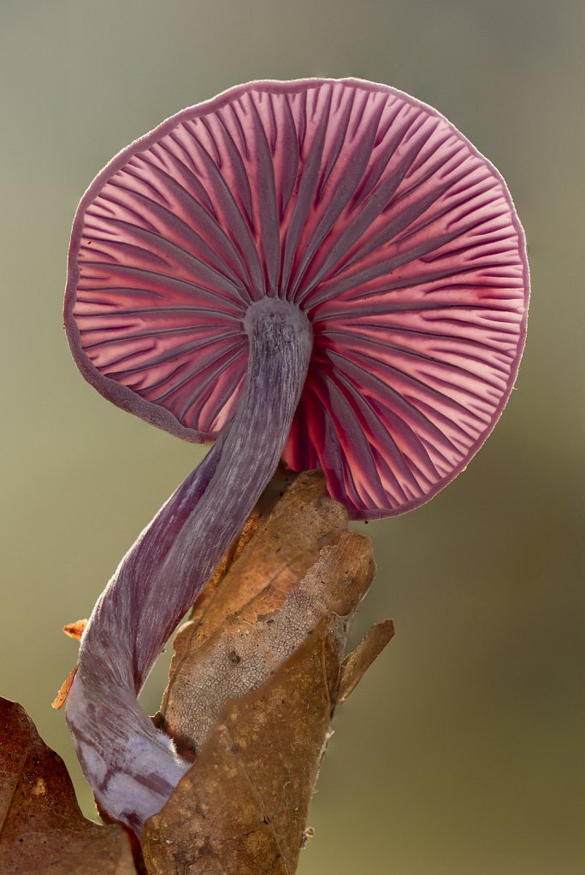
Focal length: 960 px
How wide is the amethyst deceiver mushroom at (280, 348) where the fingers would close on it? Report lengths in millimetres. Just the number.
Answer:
33
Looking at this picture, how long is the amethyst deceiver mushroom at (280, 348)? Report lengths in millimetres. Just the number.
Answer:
54
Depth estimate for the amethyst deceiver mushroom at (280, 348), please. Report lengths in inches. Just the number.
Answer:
2.7
